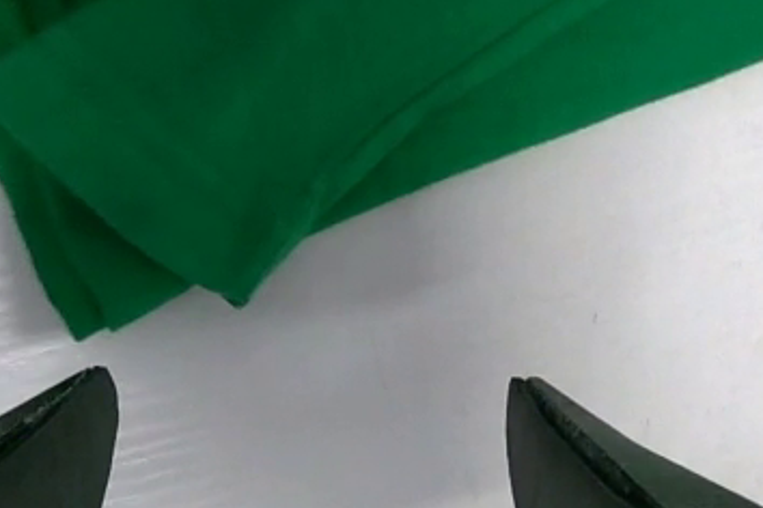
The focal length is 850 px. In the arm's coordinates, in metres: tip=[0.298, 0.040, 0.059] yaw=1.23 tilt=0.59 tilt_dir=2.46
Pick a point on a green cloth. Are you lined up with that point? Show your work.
Green cloth: pixel (231, 5)
Going straight down, the gripper lands at: (268, 290)
Gap right in the image: about -0.008 m
Gap up in the image: about 0.064 m
Image right, in the arm's axes = (cos(yaw), sin(yaw)) = (cos(1.23), sin(1.23)) = (0.334, 0.942)
Image up, in the arm's axes = (-sin(yaw), cos(yaw)) = (-0.942, 0.334)
Move = gap right * image right + gap up * image up = -0.008 * (0.334, 0.942) + 0.064 * (-0.942, 0.334) = (-0.063, 0.014) m
Target = tip + move = (0.298, 0.040) + (-0.063, 0.014) = (0.235, 0.054) m
Length of the move = sqrt((-0.063)^2 + 0.014^2) = 0.065 m
Lined up (within 0.02 m)? 0.065 >= 0.02, so no
